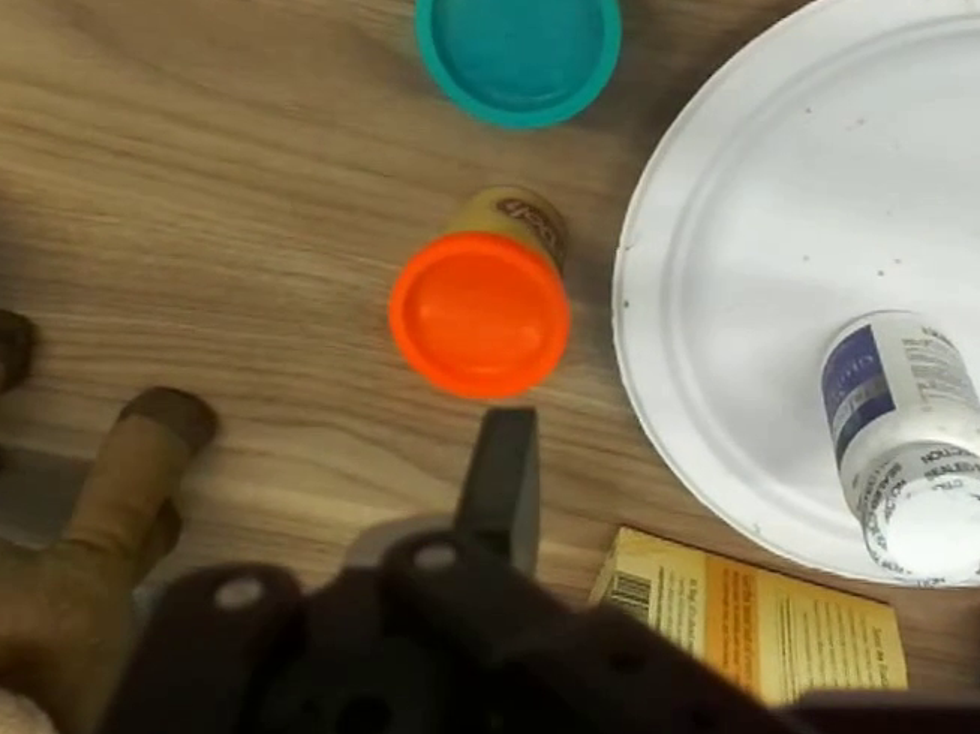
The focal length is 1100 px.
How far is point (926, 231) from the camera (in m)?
0.345
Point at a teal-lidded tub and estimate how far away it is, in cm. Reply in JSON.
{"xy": [519, 23], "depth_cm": 27.3}
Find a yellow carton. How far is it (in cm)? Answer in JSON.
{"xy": [736, 620], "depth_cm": 38.5}
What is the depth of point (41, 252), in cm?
37.3
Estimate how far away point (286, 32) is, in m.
0.330
